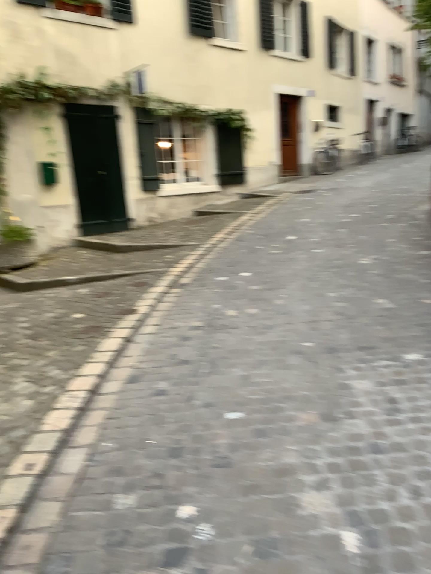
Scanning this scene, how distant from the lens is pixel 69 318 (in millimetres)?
4453

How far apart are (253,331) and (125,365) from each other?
101 centimetres

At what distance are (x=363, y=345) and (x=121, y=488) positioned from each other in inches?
74.0

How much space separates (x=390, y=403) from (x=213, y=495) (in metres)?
1.09

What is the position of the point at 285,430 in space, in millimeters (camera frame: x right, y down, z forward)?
(337, 713, 2363)

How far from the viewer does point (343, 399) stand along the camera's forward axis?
8.50ft

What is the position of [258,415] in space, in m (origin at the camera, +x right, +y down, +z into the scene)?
(0.22, 0.68, 2.53)

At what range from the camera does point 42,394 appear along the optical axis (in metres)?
3.00

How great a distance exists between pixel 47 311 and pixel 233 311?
188cm

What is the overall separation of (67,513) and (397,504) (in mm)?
1297

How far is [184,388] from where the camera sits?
2941 mm

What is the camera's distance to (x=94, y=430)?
255 cm

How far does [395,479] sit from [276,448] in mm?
531

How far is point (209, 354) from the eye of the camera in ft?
11.1

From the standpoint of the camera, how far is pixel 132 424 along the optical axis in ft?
8.50

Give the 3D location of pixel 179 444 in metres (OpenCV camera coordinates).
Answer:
(-0.18, 0.78, 2.35)

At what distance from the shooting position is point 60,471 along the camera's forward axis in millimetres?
2236

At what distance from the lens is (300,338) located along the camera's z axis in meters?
3.47
